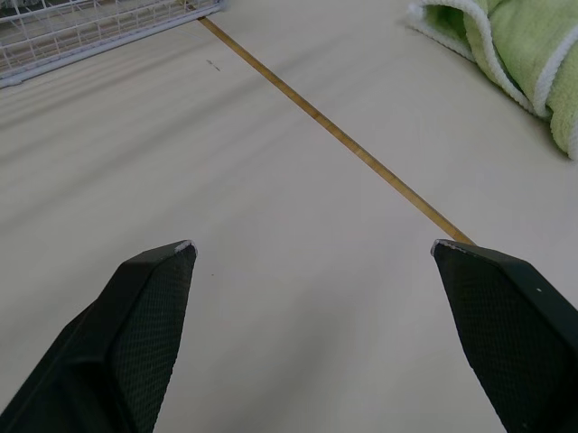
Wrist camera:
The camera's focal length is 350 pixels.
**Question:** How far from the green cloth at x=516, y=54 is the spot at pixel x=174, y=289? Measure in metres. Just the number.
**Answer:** 0.332

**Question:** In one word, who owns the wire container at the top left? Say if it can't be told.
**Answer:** Unknown

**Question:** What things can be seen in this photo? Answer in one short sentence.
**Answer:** A white wire basket, a green cloth with white edges and two dark gripper fingers are seen over a pale surface with a thin brown strip.

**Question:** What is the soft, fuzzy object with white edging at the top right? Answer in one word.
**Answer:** Towel

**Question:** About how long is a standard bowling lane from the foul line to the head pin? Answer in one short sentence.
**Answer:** It is about 18 metres, or 60 feet, long.

